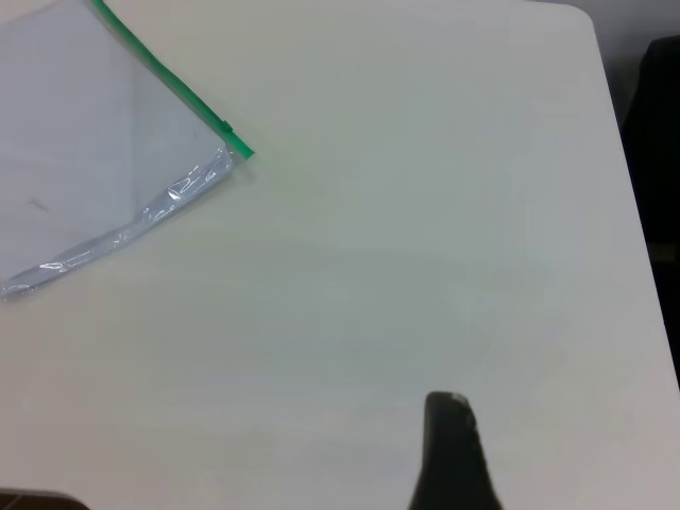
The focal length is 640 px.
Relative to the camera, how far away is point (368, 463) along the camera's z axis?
446 mm

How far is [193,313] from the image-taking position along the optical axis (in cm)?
49.4

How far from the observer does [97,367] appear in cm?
47.0

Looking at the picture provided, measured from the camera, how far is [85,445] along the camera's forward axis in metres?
0.44

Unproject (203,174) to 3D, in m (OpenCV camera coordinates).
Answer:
(-0.113, -0.074, 0.563)

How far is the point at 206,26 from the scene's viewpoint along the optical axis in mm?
652

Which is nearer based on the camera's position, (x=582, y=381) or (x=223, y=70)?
(x=582, y=381)

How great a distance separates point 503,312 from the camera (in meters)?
0.51

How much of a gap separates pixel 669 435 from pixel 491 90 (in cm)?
34.5

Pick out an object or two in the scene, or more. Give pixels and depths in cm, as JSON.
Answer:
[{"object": "bag", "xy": [96, 159], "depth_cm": 56.3}]

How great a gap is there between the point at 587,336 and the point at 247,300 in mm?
266

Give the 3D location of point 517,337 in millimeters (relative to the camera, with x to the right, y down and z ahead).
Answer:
(142, 60, 501)

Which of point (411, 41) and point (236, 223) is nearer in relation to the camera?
point (236, 223)

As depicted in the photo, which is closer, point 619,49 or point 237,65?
point 237,65

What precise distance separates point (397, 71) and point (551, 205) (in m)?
0.20

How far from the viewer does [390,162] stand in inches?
22.84

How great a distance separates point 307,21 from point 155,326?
1.180 feet

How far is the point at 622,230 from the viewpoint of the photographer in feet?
1.84
